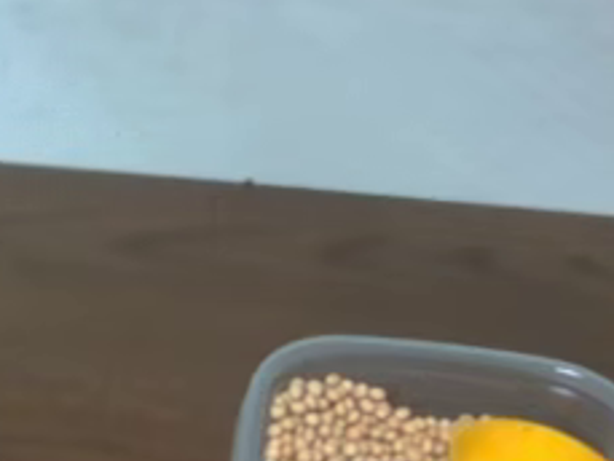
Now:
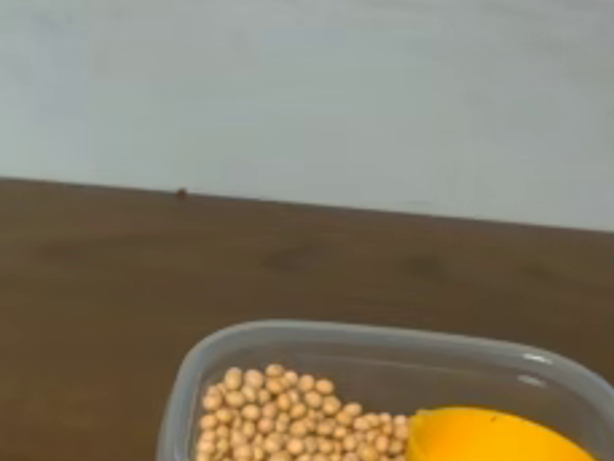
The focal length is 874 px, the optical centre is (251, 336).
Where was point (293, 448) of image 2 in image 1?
[348, 452]
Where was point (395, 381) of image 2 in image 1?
[440, 390]
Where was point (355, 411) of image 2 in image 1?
[404, 416]
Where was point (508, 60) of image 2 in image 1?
[563, 56]
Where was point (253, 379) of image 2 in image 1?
[314, 388]
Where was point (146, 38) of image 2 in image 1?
[215, 40]
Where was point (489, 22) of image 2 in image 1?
[545, 21]
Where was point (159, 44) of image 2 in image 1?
[228, 45]
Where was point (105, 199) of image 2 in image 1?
[177, 191]
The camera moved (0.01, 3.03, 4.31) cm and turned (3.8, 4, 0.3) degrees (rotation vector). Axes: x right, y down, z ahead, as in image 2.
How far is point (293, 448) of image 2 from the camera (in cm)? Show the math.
Same point in image 1: (348, 452)
Lens distortion: small
Corrected for the turn = (348, 452) rotated by (-3.8, -4, -0.3) degrees = (288, 510)
Shift in y = 510 - 448 = 62 px
Pixels from centre = 510 - 336 = 174 px
Depth = (focal length * move down - pixels from centre * move ahead) / shift = (874 * 3.03 - 174 * 4.31) / 62 = (2648.22 - 749.94) / 62 = 1898.28 / 62 = 30.6 cm
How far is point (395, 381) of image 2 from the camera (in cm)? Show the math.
Same point in image 1: (440, 390)
Lens distortion: small
Corrected for the turn = (440, 390) rotated by (-3.8, -4, -0.3) degrees = (378, 447)
Shift in y = 447 - 381 = 66 px
Pixels from centre = 447 - 336 = 111 px
Depth = (focal length * move down - pixels from centre * move ahead) / shift = (874 * 3.03 - 111 * 4.31) / 66 = (2648.22 - 478.41) / 66 = 2169.81 / 66 = 32.9 cm
